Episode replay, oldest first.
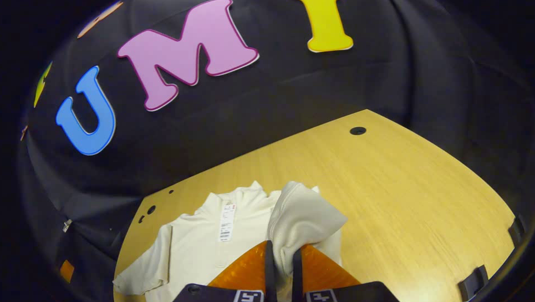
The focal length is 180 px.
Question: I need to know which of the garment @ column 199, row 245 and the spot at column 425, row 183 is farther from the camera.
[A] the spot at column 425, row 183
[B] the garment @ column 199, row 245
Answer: B

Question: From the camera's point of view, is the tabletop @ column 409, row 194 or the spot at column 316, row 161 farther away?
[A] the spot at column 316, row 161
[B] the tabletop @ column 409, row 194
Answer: A

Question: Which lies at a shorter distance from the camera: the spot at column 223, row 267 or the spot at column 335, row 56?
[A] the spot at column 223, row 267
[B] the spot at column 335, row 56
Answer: A

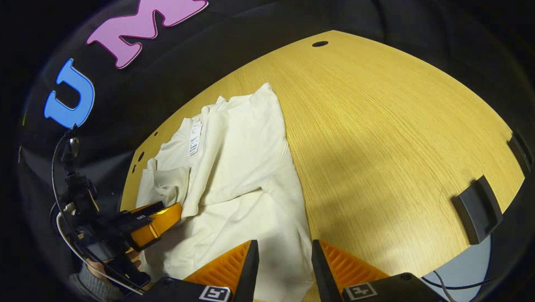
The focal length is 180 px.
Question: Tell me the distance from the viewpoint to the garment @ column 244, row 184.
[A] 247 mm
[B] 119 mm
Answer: A

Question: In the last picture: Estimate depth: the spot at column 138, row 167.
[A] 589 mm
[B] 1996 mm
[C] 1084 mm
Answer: A

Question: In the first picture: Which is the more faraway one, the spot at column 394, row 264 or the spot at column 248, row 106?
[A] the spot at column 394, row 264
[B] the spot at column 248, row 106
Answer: B

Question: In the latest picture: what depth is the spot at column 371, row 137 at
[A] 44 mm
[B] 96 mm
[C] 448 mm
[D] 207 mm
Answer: D

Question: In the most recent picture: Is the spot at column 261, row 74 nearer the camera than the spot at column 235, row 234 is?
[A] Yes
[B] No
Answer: B

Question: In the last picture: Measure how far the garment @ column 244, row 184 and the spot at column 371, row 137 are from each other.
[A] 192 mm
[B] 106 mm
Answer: A

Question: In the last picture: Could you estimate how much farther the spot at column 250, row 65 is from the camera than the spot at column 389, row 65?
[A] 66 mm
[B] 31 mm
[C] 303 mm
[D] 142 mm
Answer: C

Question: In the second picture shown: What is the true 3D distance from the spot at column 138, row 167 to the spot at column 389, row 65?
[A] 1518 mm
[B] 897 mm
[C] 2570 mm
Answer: B

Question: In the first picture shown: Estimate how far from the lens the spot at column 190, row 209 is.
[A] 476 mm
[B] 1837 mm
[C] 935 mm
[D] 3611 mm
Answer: A

